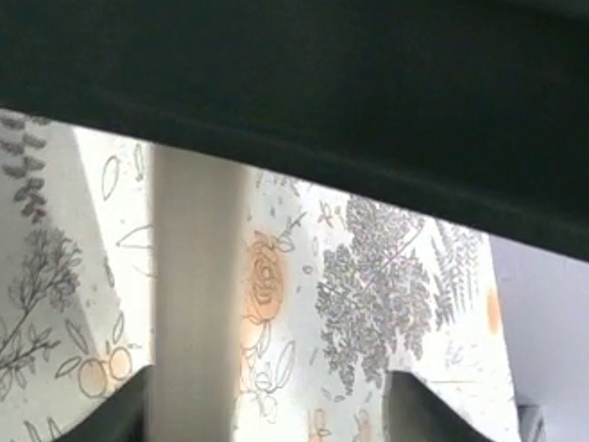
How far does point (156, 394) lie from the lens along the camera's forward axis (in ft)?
0.33

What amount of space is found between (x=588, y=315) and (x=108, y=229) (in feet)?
1.74

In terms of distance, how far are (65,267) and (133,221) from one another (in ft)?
0.09

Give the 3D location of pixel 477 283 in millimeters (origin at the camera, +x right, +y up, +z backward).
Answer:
(123, -43, -518)

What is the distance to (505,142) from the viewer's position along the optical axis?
8.8cm

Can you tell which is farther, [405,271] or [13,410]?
[405,271]

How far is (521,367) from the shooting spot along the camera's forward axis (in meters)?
0.66

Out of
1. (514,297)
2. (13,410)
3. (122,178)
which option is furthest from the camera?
(514,297)

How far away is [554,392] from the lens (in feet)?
2.15

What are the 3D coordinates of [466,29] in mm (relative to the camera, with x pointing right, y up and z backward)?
(18, 20, -84)

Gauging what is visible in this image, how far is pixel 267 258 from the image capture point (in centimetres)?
26.0

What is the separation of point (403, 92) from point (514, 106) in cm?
1.2

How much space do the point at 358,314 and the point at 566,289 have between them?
1.188 feet

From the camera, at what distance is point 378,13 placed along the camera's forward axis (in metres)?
0.08

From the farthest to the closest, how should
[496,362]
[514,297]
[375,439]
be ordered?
1. [514,297]
2. [496,362]
3. [375,439]

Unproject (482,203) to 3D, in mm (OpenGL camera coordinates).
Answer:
(20, 2, -82)

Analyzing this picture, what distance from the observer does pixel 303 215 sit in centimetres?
29.0

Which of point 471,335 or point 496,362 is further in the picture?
point 496,362

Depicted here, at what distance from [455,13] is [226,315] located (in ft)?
0.15

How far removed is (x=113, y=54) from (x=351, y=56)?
2.6 cm

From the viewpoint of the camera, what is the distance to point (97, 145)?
0.19 m

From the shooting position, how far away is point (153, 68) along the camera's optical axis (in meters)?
0.09

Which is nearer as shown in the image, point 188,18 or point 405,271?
point 188,18
